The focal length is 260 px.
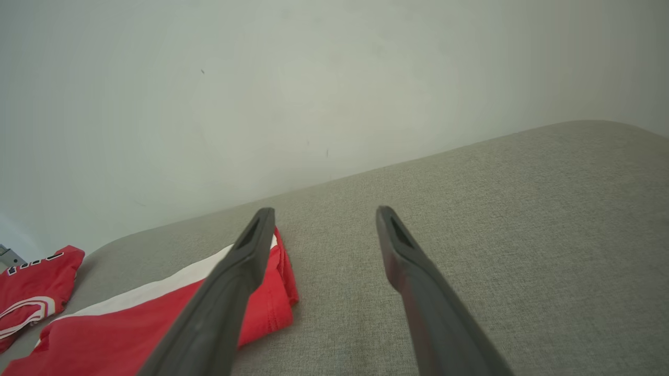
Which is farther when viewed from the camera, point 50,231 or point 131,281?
point 50,231

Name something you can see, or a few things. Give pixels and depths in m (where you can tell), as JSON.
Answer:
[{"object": "garment", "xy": [131, 323], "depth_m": 0.236}, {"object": "red clothing", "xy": [31, 282]}]

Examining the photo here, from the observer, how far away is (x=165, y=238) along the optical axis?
43.3 centimetres

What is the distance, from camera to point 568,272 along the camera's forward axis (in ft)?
0.570

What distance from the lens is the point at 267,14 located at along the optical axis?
0.443 metres

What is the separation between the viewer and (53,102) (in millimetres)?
573

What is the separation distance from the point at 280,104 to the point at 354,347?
45.5cm

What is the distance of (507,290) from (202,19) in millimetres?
593

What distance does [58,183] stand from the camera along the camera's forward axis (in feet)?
2.284

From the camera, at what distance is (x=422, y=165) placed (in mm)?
363

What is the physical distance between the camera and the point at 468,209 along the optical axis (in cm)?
25.6

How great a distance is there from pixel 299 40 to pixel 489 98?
14.26 inches

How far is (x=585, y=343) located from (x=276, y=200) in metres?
0.381

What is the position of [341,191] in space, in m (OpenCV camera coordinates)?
(0.010, 0.008, 0.373)

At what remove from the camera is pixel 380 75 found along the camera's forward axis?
472mm

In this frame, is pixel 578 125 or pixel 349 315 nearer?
pixel 349 315

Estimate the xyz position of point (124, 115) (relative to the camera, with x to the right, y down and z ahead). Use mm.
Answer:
(-476, -162, 570)

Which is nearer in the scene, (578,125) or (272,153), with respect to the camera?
(578,125)
